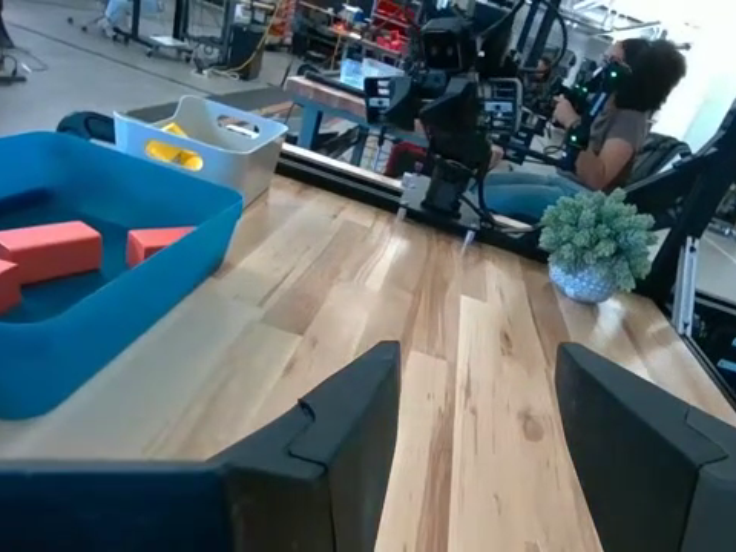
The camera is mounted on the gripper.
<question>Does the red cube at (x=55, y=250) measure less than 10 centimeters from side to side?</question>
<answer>Yep.</answer>
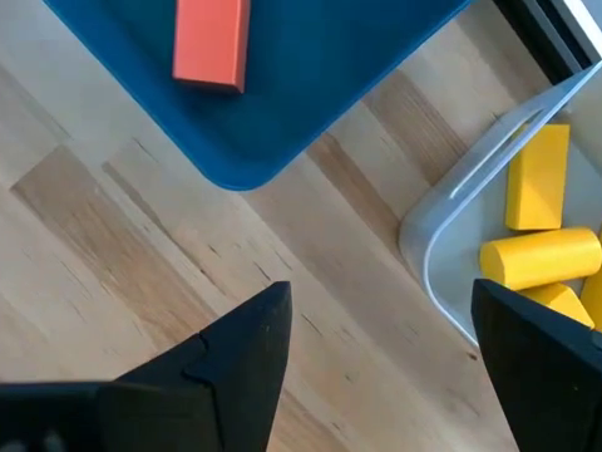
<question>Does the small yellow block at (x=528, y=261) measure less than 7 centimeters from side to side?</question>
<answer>Yep.</answer>
